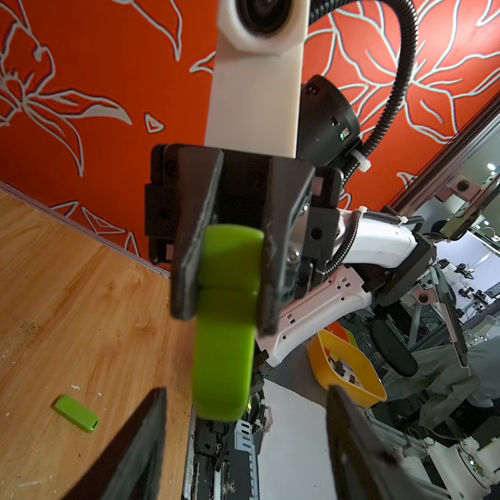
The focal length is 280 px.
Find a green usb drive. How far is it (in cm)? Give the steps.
Position in the image: (68, 407)
Endpoints: (57, 400), (96, 426)
Apparent span = √((96 − 57)² + (426 − 400)²) = 47 px
Physical span ≈ 5.8 cm
Distance = focal length × physical span / apparent span = 280 × 5.8 / 47 = 34.6 cm
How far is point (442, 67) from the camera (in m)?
0.568
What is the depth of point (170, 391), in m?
0.471
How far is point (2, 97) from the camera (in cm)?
54.8
